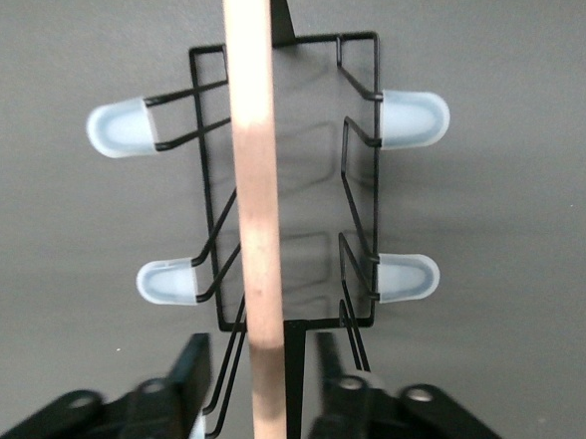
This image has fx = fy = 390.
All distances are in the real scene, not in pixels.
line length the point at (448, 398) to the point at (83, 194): 30.6 cm
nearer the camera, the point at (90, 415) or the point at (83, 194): The point at (90, 415)
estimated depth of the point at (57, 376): 36.5 cm
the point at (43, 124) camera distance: 29.7 cm
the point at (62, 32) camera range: 27.8 cm
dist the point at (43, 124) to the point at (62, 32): 7.1 cm
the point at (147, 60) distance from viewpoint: 28.1 cm
